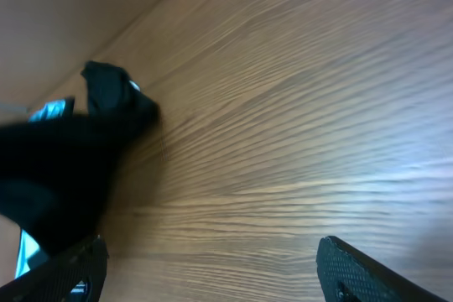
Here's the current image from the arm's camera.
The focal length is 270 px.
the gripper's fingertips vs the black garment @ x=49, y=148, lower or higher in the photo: lower
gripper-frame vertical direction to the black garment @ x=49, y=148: down
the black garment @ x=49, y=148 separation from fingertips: 345 mm
